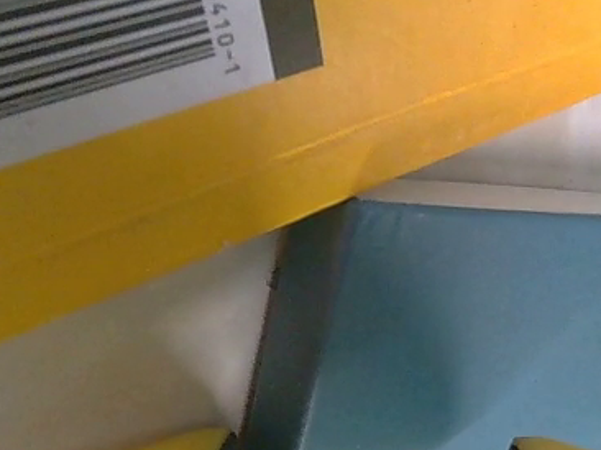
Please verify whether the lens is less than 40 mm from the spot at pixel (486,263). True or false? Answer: false
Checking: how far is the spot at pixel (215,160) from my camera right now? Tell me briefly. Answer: Maybe 64 mm.
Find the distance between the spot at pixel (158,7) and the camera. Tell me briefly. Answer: About 56 mm from the camera.
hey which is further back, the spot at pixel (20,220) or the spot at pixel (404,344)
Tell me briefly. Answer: My answer is the spot at pixel (404,344).
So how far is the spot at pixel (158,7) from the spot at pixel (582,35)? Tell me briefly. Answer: roughly 53 mm
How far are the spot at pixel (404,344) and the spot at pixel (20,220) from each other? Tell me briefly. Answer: The distance is about 50 mm.
